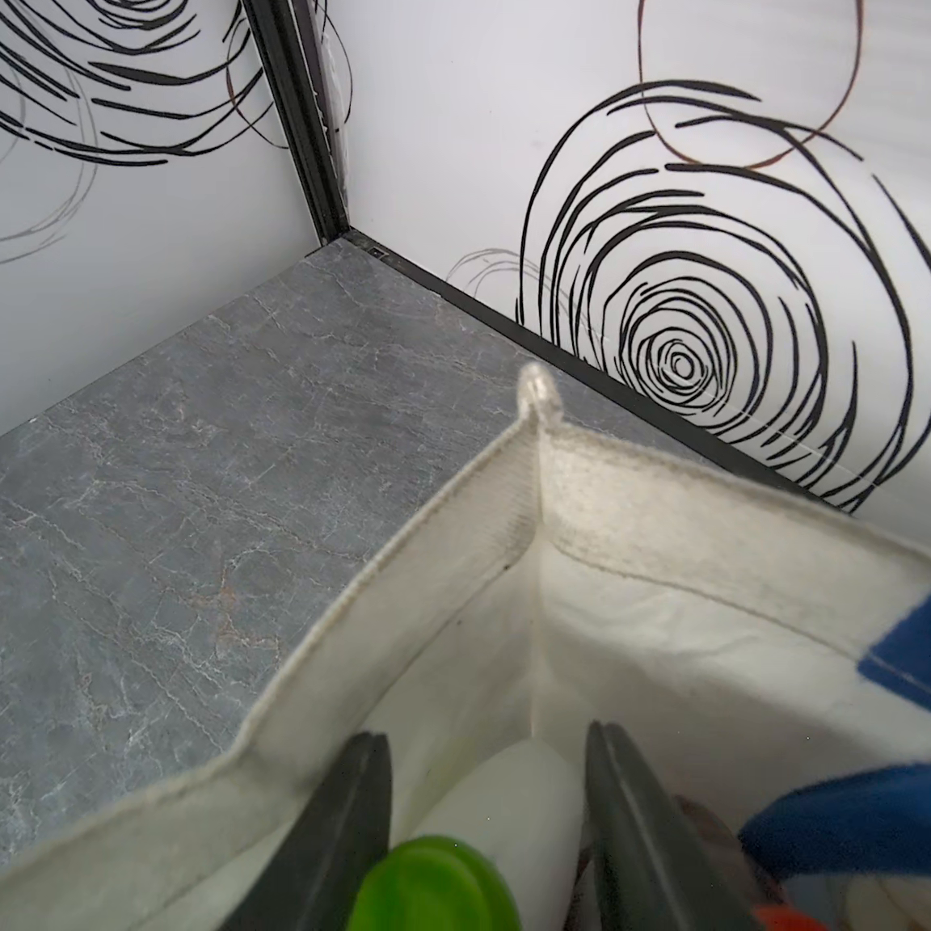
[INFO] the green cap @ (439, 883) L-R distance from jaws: 0.3 inches left.
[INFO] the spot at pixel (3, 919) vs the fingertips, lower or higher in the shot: Lower.
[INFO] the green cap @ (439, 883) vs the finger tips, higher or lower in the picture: Lower.
